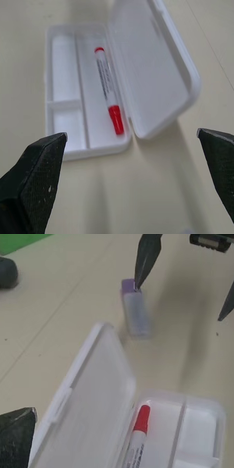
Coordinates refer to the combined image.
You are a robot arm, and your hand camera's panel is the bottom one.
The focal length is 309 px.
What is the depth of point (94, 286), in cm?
44.8
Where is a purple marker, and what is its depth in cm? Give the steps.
Position in the image: (136, 309)
Edges: (124, 311), (145, 306)
Span in pixels = √((145 − 124)² + (311 − 306)²) = 22 px
True span ≈ 2.8 cm
Depth = focal length × true span / span in pixels = 309 × 2.8 / 22 = 39.3 cm
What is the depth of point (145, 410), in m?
0.295
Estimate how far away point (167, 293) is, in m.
0.423
